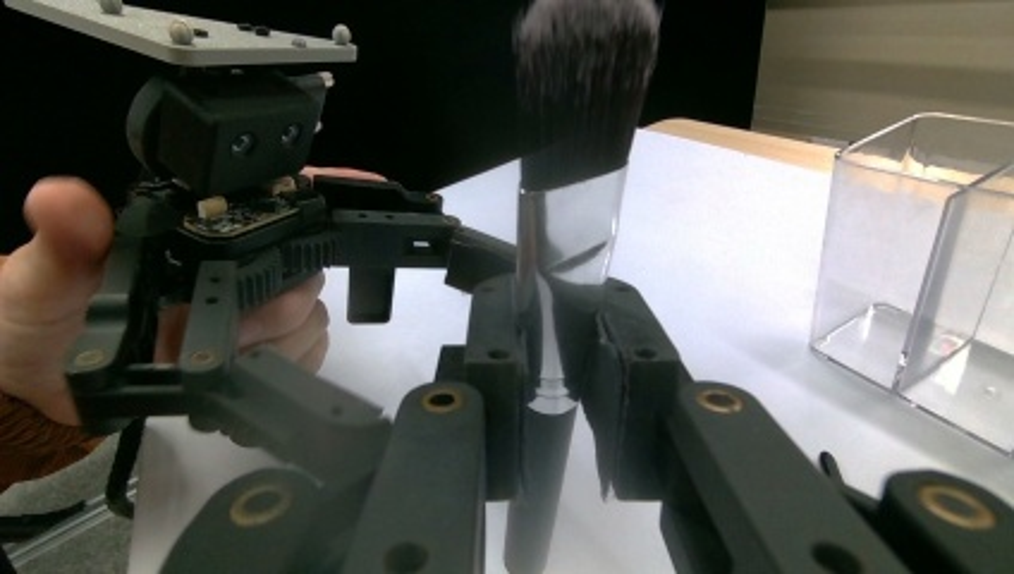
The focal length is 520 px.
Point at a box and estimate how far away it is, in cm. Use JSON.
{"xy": [914, 309], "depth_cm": 19.9}
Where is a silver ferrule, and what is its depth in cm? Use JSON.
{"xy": [567, 216], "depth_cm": 6.8}
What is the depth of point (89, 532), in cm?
105.9
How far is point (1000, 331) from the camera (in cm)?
17.6
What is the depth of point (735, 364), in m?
0.26
